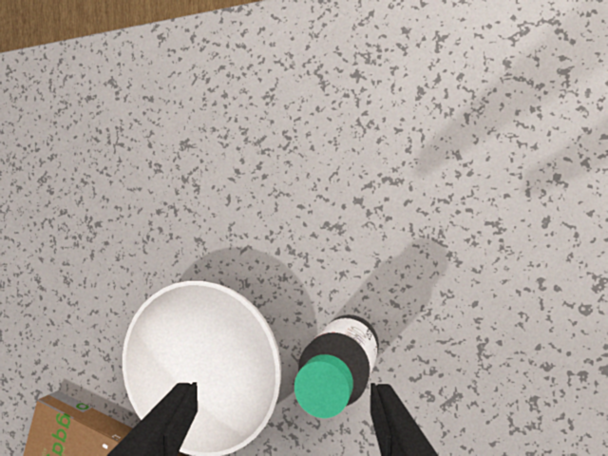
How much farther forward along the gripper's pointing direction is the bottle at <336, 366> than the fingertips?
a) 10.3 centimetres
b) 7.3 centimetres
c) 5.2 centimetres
c
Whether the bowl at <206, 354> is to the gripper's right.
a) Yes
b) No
b
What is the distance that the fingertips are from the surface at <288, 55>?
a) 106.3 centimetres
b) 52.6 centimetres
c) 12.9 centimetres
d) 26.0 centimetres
d
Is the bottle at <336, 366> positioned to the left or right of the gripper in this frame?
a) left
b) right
b
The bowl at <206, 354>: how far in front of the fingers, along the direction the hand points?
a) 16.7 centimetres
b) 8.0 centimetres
a
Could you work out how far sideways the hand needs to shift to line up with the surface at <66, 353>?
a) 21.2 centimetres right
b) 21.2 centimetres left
b
